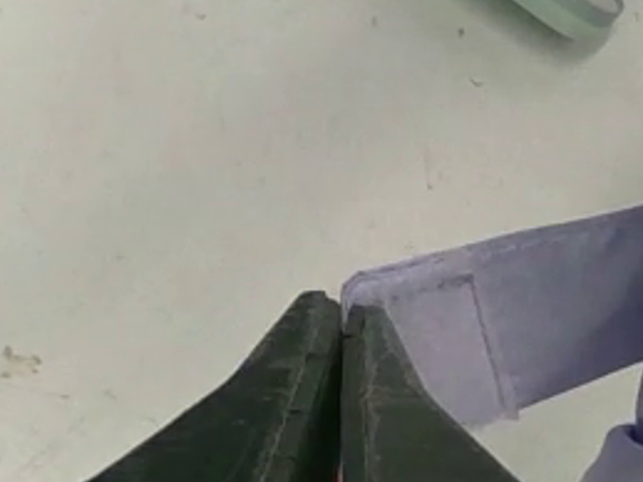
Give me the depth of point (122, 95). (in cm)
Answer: 49 cm
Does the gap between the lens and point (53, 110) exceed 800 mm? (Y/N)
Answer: N
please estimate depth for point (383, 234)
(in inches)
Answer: 19 in
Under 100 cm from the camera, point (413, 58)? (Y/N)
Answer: Y
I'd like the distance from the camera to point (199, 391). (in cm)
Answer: 45 cm
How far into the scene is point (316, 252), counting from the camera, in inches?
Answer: 19 in
